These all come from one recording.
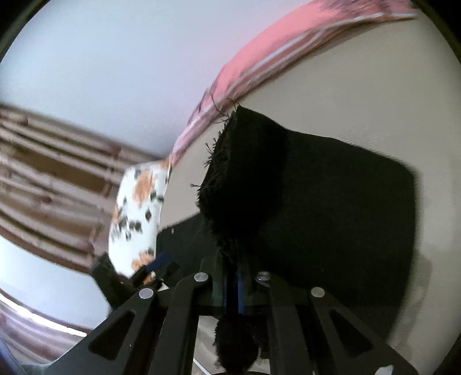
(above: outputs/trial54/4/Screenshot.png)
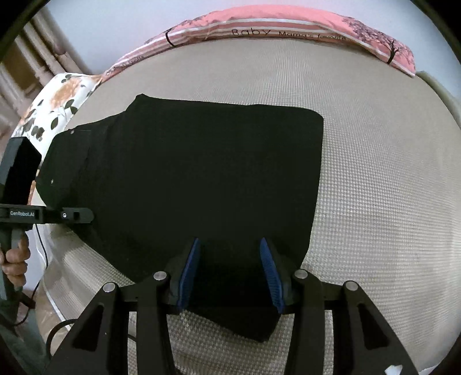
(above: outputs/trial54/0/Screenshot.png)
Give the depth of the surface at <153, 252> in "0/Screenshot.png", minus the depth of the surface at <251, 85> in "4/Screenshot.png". -23.2 cm
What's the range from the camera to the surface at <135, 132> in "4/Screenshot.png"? Approximately 97.7 cm
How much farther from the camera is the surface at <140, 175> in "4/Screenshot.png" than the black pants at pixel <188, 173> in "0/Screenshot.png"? 72.5 cm
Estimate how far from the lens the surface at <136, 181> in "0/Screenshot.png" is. Approximately 17.0 cm
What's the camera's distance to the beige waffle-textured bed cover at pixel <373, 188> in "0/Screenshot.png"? Approximately 12.8 cm
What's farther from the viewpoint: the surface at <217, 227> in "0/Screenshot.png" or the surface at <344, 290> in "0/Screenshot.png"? The surface at <217, 227> in "0/Screenshot.png"
